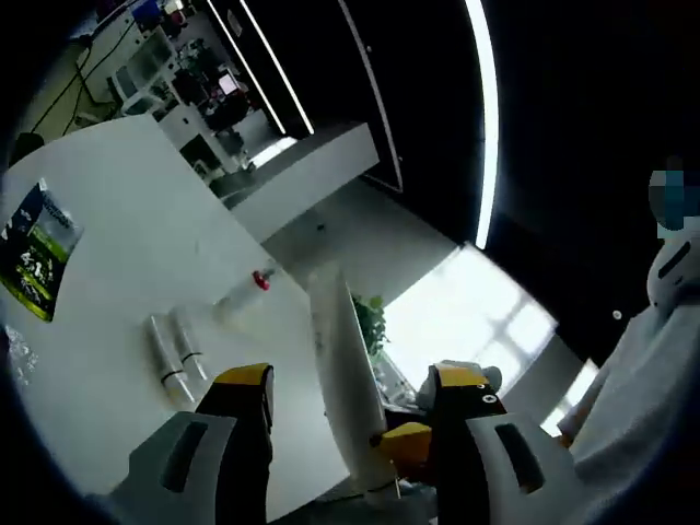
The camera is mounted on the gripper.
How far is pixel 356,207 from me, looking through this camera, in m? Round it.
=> About 3.79 m
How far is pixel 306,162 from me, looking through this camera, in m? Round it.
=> About 2.74 m
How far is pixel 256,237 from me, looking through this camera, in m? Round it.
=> About 2.96 m
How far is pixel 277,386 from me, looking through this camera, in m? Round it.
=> About 0.43 m
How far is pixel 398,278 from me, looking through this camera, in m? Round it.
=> About 2.92 m
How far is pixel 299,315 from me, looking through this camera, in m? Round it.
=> About 1.05 m
